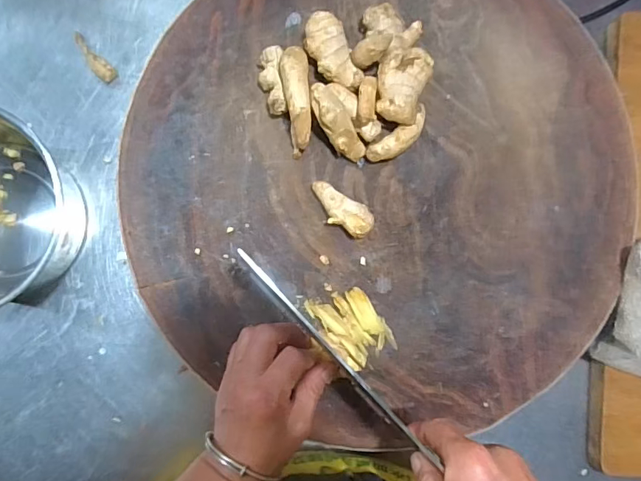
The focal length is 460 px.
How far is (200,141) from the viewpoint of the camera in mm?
394

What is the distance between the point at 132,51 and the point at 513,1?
1.239ft

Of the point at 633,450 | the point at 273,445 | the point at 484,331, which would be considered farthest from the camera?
the point at 633,450

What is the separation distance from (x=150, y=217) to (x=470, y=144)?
0.967 ft

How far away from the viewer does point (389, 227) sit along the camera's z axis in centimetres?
41.5

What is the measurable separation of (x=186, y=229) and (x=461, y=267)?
248 mm

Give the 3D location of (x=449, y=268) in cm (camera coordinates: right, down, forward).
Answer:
(11.7, 2.6, 42.1)

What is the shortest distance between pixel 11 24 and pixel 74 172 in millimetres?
167

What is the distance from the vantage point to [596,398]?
0.501 meters

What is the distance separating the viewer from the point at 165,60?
39.2 cm

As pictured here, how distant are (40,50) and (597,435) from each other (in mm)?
711

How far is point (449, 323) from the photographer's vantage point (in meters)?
0.417

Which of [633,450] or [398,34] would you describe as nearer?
[398,34]

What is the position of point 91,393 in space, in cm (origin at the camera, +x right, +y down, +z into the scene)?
(-22.6, 15.1, 43.6)

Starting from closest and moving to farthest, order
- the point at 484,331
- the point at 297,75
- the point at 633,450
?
1. the point at 297,75
2. the point at 484,331
3. the point at 633,450

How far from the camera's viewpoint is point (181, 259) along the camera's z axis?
0.382 metres

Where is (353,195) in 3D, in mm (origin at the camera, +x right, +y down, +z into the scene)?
(29, -40, 413)

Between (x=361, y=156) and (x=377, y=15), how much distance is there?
0.393 feet

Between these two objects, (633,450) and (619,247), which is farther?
(633,450)

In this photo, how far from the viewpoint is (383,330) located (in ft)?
1.306

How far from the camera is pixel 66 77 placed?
461 millimetres

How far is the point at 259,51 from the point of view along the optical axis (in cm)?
40.6

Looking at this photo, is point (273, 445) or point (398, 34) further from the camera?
point (398, 34)
